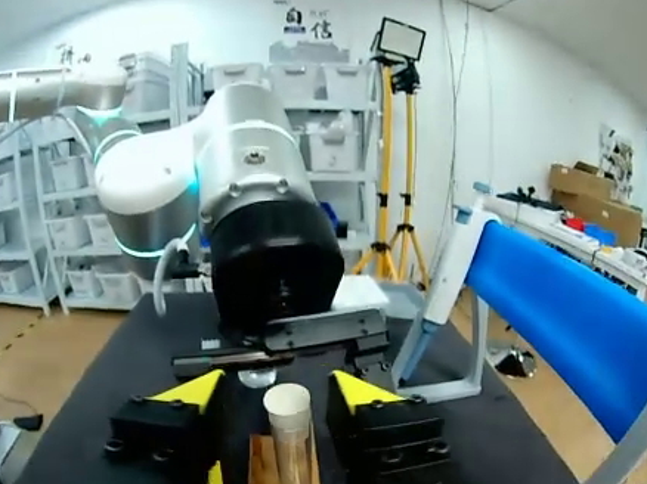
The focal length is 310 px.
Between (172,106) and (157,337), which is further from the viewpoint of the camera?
(172,106)

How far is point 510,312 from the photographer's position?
21.8 cm

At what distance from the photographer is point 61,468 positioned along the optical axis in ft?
0.641

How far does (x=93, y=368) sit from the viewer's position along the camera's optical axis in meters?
0.394

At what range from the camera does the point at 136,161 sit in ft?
0.786

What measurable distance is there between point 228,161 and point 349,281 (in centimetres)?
44.6

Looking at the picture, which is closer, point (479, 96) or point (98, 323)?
point (98, 323)

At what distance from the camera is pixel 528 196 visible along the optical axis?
1.941 m

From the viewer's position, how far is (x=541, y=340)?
17.6cm

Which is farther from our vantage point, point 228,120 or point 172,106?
point 172,106

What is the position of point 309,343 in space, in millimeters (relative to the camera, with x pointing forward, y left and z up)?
(170, 7, -57)

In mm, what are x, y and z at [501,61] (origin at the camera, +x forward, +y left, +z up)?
(2216, -1733, 1697)

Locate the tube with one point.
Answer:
(288, 458)

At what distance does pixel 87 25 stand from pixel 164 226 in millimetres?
2946

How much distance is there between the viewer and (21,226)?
195.3 centimetres

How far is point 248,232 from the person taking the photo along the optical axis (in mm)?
134

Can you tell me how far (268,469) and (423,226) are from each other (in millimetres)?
2452

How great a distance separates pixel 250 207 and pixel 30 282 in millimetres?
3177
